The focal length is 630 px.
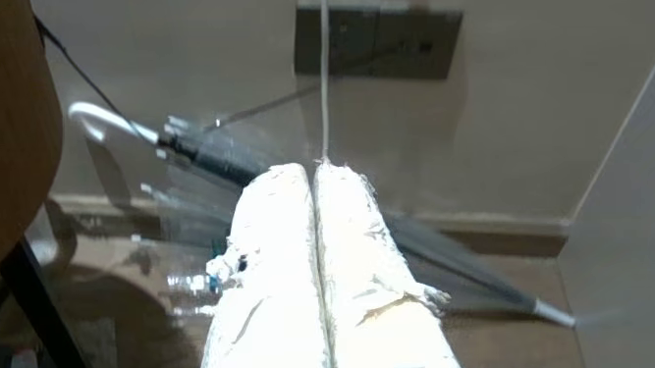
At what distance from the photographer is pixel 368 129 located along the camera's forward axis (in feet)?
2.678

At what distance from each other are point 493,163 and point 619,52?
0.199 m

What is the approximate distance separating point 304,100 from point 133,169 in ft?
0.854

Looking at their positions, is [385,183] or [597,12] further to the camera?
[385,183]

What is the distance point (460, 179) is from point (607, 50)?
240mm

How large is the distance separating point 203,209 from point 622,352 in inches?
20.99

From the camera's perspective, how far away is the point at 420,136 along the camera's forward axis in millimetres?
830

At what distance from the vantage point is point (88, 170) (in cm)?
84.8

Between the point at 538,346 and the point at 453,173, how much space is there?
0.869ft

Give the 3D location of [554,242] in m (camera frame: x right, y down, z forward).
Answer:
(0.329, 0.088, 0.970)

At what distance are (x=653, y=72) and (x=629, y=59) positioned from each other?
0.111ft

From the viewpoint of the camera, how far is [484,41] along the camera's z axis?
726 millimetres

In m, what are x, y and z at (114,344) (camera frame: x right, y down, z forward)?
(-0.290, 0.217, 0.812)

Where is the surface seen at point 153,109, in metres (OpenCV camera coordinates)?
(-0.223, -0.094, 0.783)

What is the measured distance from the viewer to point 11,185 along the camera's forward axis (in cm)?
39.6

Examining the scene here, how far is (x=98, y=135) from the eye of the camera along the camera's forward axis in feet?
2.598

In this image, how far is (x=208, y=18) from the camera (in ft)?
2.270

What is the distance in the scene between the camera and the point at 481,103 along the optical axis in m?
0.792

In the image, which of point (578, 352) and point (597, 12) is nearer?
point (597, 12)

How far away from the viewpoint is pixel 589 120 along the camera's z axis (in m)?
0.814

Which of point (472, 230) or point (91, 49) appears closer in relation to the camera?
point (91, 49)
